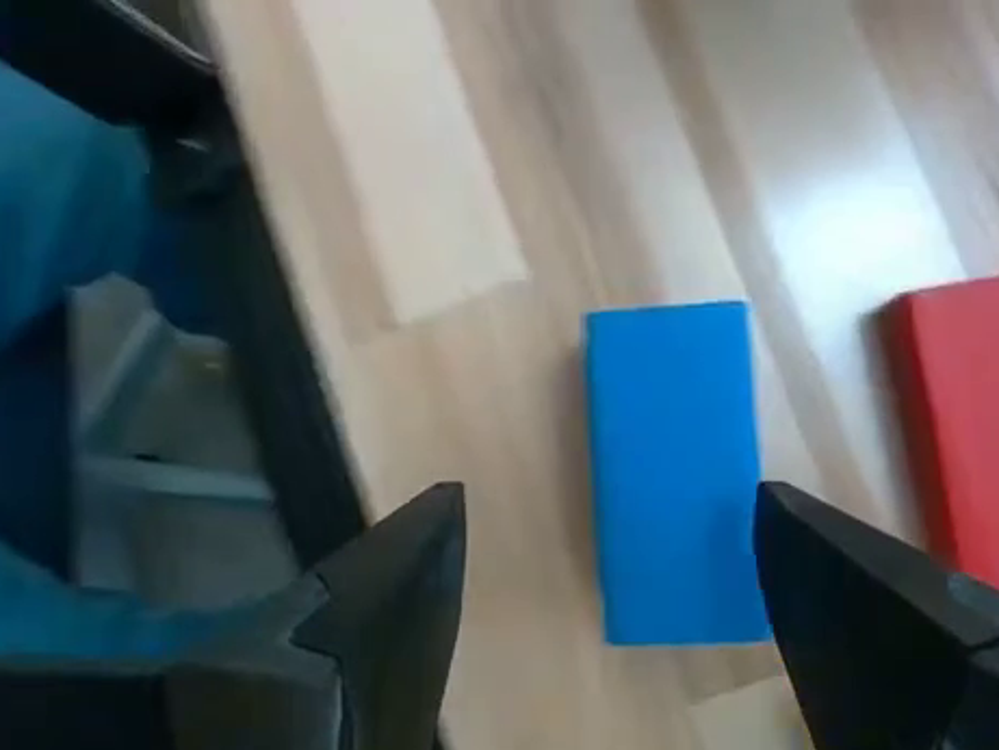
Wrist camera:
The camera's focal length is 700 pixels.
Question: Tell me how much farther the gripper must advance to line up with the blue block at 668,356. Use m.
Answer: Approx. 0.028 metres.

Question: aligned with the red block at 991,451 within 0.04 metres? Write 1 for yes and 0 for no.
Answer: 0

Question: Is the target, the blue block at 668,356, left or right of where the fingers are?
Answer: It's right for the blue block at 668,356.

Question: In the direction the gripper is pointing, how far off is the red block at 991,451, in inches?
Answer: 1.0 inches in the pointing direction.

